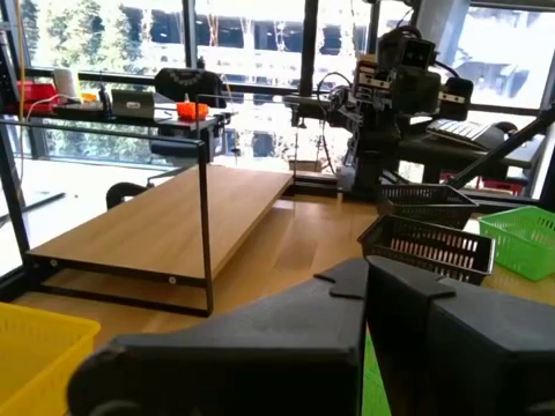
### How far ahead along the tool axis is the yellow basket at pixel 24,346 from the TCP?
About 13 cm.

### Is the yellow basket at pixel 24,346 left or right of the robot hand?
Left, judging by the image.

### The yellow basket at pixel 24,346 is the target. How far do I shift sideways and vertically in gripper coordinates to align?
Go 24 cm to the left and 13 cm down.

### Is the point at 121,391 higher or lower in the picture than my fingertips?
In the picture, the point at 121,391 appears lower than the fingertips.

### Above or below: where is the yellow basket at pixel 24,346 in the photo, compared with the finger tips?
In the photo, the yellow basket at pixel 24,346 is below the finger tips.

